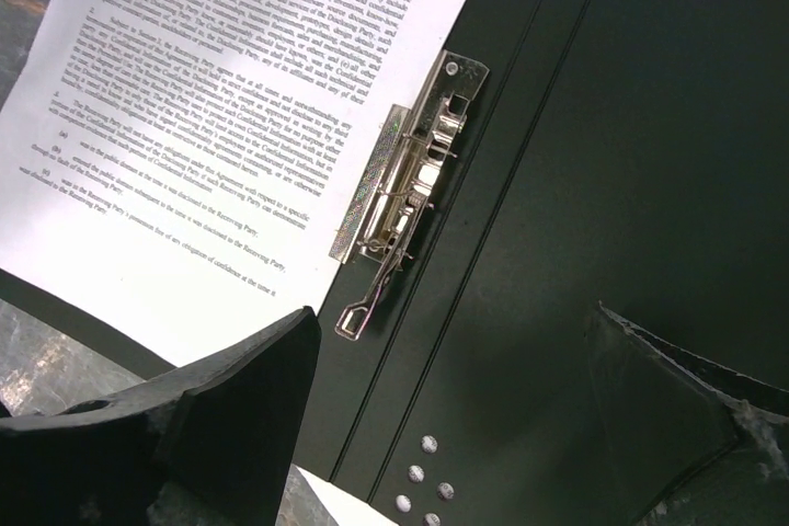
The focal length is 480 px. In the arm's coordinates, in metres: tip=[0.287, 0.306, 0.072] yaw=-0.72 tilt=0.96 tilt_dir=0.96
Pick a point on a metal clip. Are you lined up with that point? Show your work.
Metal clip: at (411, 152)
Going straight down, the gripper lands at: (472, 311)
Offset right in the picture ≈ -0.027 m
Offset up in the picture ≈ 0.070 m
Picture right, in the arm's axes = (cos(yaw), sin(yaw)) = (cos(-0.72), sin(-0.72)) = (0.752, -0.659)
Picture up, in the arm's axes = (-sin(yaw), cos(yaw)) = (0.659, 0.752)
Move = offset right × picture right + offset up × picture up = -0.027 × (0.752, -0.659) + 0.070 × (0.659, 0.752) = (0.026, 0.070) m
New position = tip + move = (0.287, 0.306) + (0.026, 0.070) = (0.313, 0.376) m
Length of the move = √(0.026² + 0.070²) = 0.075 m
Lined up (within 0.02 m)? 0.075 ≥ 0.02, so no
